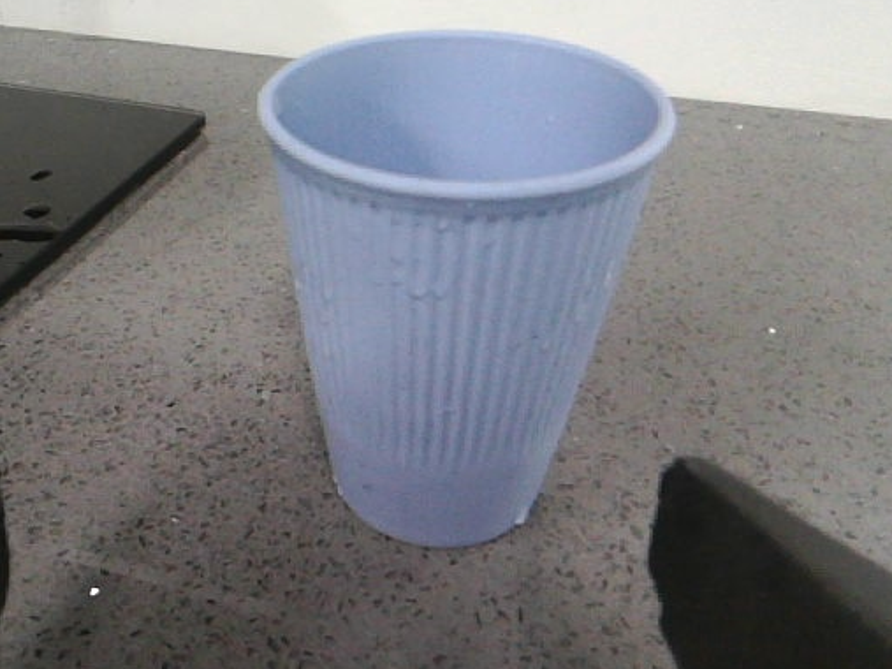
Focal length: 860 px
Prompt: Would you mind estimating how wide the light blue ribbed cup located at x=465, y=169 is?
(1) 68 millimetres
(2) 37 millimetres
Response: (1) 68 millimetres

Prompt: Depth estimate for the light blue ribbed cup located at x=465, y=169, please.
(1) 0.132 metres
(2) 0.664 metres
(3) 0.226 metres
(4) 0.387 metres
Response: (3) 0.226 metres

